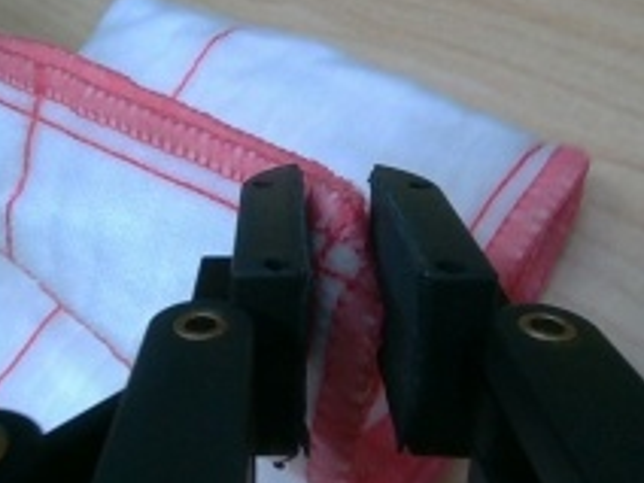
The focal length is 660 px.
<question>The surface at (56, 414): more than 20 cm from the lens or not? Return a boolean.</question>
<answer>false</answer>
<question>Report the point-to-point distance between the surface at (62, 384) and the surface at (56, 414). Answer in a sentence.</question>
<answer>Taking depth into account, the surface at (62, 384) and the surface at (56, 414) are 0.7 cm apart.</answer>
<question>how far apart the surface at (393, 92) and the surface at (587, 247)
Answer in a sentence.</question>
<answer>The vector from the surface at (393, 92) to the surface at (587, 247) has a length of 5.6 cm.</answer>
